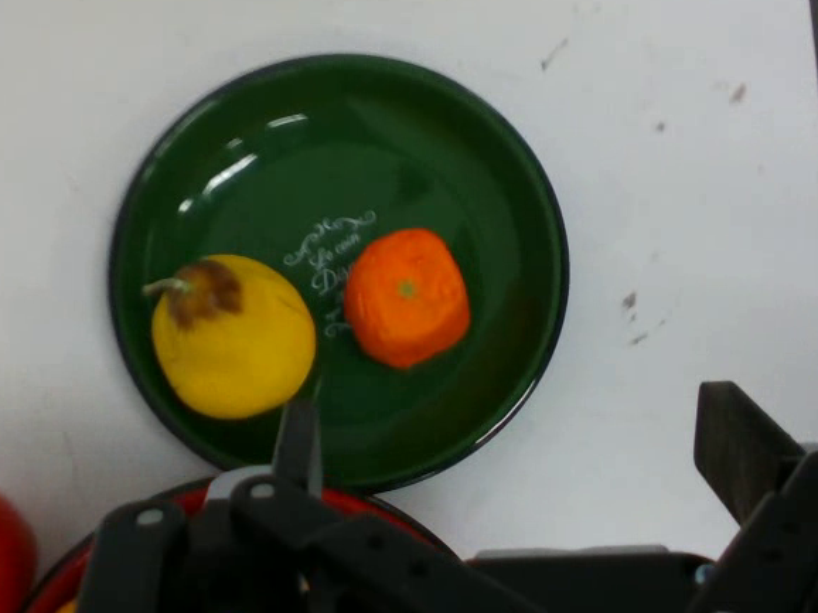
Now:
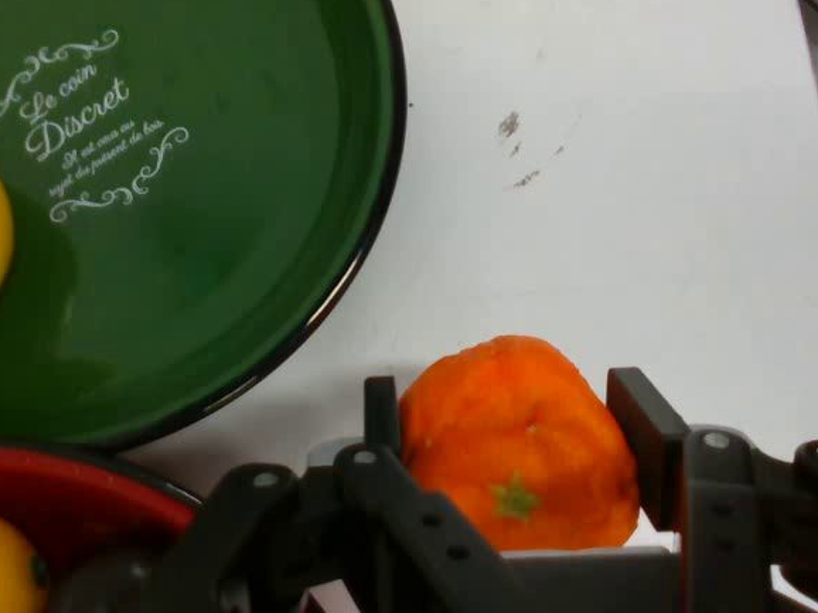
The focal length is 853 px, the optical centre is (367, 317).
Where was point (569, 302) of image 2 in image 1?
[661, 426]
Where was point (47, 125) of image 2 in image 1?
[326, 271]
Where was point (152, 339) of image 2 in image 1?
[385, 420]
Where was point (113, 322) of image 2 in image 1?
[361, 406]
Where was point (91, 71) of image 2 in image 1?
[356, 238]
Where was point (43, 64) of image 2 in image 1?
[325, 229]
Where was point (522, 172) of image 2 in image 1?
[635, 334]
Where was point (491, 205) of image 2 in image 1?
[613, 355]
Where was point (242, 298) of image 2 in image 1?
[446, 400]
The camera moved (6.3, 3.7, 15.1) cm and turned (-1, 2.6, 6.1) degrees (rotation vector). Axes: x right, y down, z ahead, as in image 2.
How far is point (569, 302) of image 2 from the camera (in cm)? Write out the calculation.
Same point in image 1: (661, 426)
Lens distortion: small
Corrected for the turn = (661, 426) rotated by (1, -2.6, -6.1) degrees = (627, 380)
Parallax in y = 380 − 302 = 78 px
Pixels from centre = 380 − 317 = 63 px
Depth = (focal length × move down − pixels from centre × move ahead) / parallax = (853 × 3.7 − 63 × 15.1) / 78 = (3156.1 − 951.3) / 78 = 2204.8 / 78 = 28.3 cm
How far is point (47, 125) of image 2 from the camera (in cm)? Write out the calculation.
Same point in image 1: (326, 271)
Lens distortion: small
Corrected for the turn = (326, 271) rotated by (1, -2.6, -6.1) degrees = (282, 263)
Parallax in x = 282 − 47 = 235 px
Pixels from centre = 282 − 367 = -85 px
Depth = (focal length × move right − pixels from centre × move ahead) / parallax = (853 × 6.3 − (-85) × 15.1) / 235 = (5373.9 − (-1283.5)) / 235 = 6657.4 / 235 = 28.3 cm
